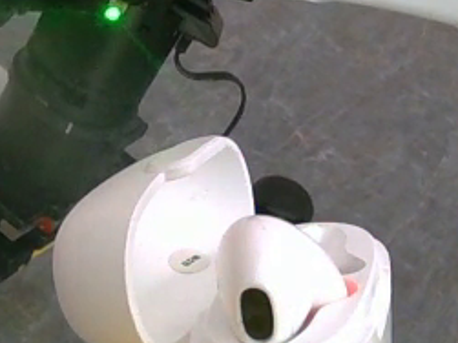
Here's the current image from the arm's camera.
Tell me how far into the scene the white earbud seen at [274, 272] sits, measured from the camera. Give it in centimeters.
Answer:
7.6
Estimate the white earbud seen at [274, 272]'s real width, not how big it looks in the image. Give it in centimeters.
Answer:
1.3
